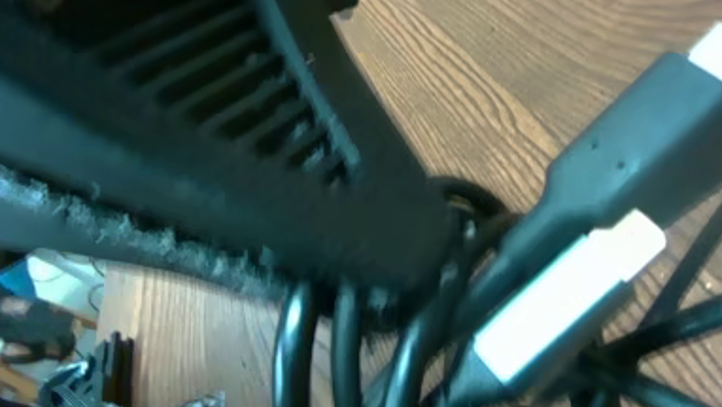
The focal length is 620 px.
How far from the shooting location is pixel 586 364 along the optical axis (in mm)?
91

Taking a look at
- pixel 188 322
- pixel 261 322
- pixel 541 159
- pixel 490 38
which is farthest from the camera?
pixel 188 322

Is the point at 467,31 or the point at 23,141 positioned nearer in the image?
the point at 23,141

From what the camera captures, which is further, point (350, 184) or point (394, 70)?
point (394, 70)

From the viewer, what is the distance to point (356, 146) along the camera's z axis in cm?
8.3

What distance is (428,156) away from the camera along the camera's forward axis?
1.370 ft

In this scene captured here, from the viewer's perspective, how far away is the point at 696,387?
227 mm

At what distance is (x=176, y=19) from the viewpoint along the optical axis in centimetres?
9.1

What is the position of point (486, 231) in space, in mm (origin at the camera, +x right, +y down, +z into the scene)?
(17, 4, 84)

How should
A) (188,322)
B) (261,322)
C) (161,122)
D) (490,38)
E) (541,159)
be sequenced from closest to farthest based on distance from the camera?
1. (161,122)
2. (541,159)
3. (261,322)
4. (490,38)
5. (188,322)

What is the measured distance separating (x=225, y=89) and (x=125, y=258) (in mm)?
29

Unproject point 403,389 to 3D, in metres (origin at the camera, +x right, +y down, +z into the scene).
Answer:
(0.006, 0.024, 0.079)

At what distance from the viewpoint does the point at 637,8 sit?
37.1 centimetres

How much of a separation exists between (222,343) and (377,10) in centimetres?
36.0

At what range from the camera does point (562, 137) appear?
0.348 metres

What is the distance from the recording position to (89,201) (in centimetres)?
8.6

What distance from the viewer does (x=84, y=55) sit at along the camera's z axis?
75mm

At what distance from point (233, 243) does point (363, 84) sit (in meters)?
0.030

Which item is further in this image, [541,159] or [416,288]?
[541,159]

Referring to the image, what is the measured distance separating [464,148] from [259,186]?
1.094 ft

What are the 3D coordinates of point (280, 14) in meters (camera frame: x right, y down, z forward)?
(-0.012, -0.028, 0.091)

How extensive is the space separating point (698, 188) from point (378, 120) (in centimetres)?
4.4

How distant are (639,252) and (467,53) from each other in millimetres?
408
